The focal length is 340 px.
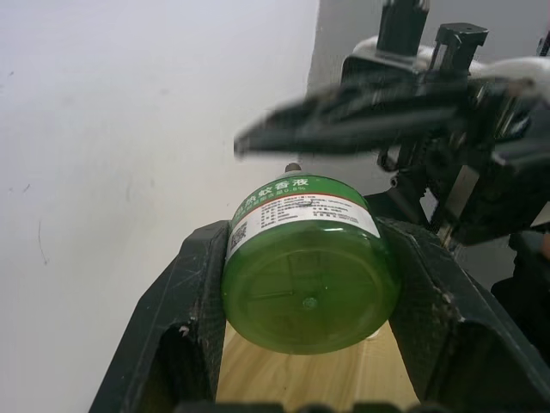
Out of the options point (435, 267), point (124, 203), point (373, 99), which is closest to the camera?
point (435, 267)

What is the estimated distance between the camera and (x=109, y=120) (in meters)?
0.239

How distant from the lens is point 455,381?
62mm

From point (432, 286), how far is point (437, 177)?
8.1 cm

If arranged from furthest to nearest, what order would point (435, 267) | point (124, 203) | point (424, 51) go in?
1. point (124, 203)
2. point (424, 51)
3. point (435, 267)

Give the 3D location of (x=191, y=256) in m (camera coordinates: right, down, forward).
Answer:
(-0.018, 0.012, 0.076)

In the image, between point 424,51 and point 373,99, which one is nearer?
point 373,99

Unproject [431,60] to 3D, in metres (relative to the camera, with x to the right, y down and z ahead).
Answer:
(0.060, -0.054, 0.126)

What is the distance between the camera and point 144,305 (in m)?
0.066

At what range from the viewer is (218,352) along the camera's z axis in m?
0.077

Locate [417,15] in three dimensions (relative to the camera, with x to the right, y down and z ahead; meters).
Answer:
(0.053, -0.069, 0.122)

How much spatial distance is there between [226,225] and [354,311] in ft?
0.136

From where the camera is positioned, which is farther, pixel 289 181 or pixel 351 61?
pixel 351 61

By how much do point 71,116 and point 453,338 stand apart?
233mm

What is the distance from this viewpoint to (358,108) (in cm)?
9.6

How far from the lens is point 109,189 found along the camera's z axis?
254 mm

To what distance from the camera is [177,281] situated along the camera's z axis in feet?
0.223

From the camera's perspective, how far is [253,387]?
317 millimetres

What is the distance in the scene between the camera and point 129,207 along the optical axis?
27.8 centimetres

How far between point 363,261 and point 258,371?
0.307m

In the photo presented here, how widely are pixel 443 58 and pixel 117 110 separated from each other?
0.697ft
